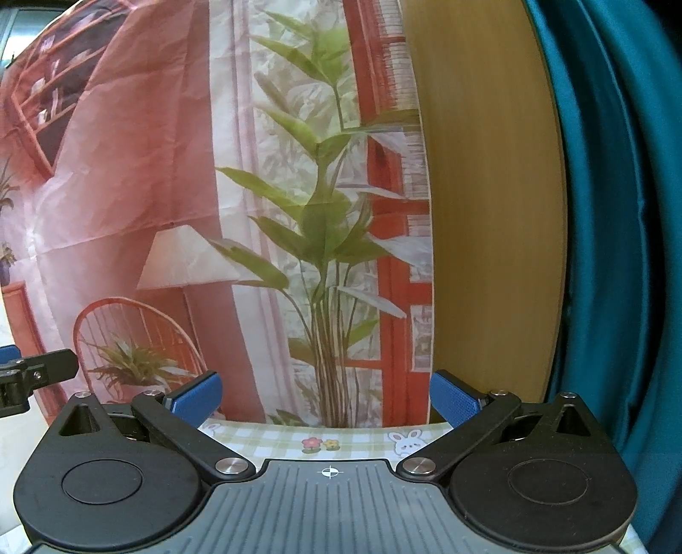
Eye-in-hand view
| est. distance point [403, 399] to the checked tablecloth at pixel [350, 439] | 0.144 meters |
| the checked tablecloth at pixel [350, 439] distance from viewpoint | 0.626 meters |
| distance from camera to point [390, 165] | 0.521 meters |
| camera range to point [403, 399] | 0.657 meters |
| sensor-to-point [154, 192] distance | 0.540 meters |
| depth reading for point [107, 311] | 0.625 meters |
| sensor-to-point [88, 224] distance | 0.557 meters |
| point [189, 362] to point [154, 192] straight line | 0.383 meters |
